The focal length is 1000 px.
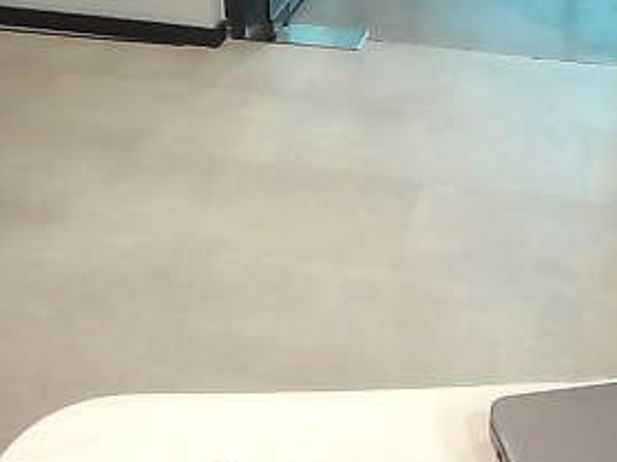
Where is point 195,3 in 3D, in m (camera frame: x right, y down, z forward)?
(-0.282, -0.568, 2.472)

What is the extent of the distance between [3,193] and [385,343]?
0.829m

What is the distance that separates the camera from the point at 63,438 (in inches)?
17.44

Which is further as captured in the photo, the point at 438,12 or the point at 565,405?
the point at 438,12

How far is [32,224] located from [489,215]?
82.7 cm

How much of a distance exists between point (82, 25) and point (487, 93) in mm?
1061

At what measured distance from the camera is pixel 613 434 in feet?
1.348

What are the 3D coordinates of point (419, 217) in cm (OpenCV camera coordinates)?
(20.2, -2.4, 182.7)

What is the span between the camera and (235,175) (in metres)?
1.960

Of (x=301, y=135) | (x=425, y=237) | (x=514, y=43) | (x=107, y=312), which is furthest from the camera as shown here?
(x=514, y=43)

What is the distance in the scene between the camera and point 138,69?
7.864ft

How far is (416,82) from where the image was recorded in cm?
231.0

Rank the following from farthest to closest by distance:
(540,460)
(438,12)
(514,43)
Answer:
(438,12) > (514,43) > (540,460)

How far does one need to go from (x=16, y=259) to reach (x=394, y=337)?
0.662m

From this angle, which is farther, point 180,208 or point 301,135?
point 301,135

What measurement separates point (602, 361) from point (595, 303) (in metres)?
0.138

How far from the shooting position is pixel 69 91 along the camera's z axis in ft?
7.519

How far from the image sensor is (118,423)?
45.0cm

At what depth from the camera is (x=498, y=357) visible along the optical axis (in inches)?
59.34

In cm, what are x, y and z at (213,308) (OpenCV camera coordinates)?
(-15.0, 12.1, 161.6)

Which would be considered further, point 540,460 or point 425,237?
point 425,237

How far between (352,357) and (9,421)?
48.4 centimetres

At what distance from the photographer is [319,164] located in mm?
1999
